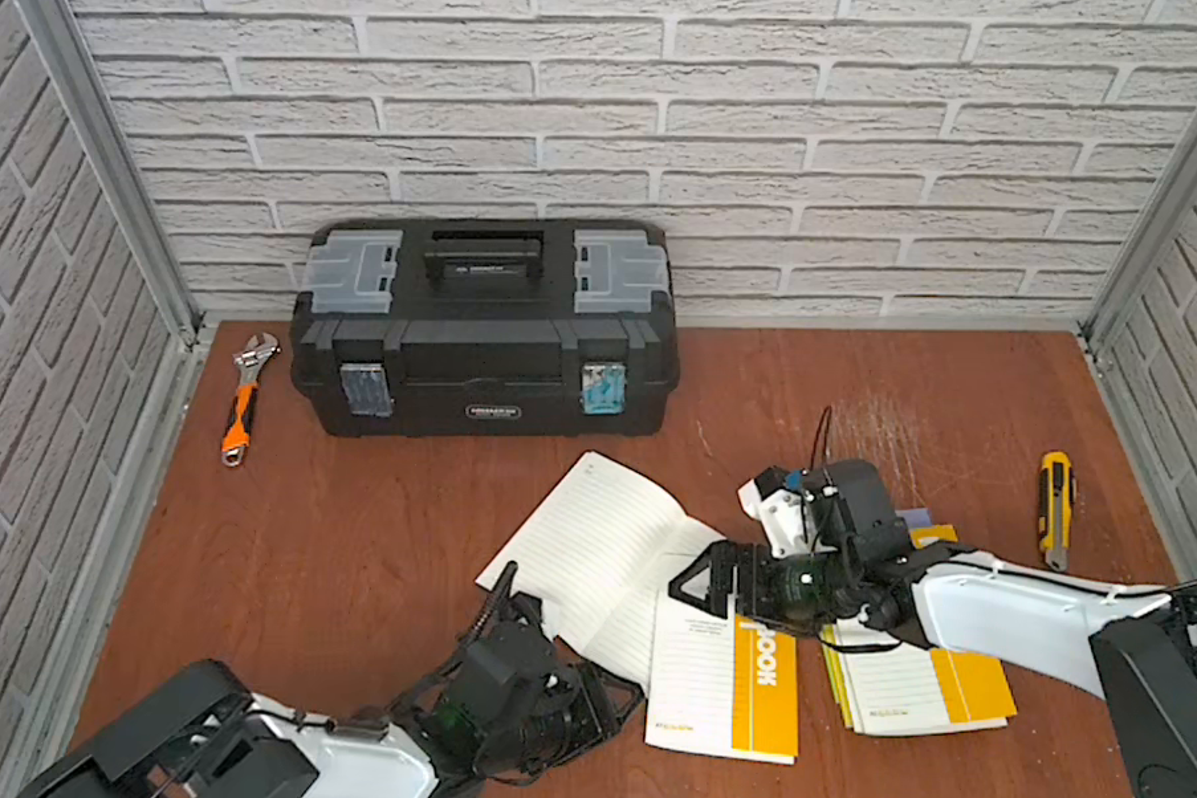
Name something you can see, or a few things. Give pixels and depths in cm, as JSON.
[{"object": "orange handled adjustable wrench", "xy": [239, 424], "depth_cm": 110.8}, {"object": "black plastic toolbox", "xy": [402, 326], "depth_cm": 98.0}]
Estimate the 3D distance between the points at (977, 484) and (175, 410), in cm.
94.9
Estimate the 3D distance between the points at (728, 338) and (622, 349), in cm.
27.5
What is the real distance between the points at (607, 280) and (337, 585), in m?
0.426
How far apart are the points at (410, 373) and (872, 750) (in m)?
0.587
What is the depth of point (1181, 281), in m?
1.110
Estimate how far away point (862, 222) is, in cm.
116.2
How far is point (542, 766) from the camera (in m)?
0.786
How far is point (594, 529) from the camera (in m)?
1.011
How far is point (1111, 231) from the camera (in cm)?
116.4
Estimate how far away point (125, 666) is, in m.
0.941
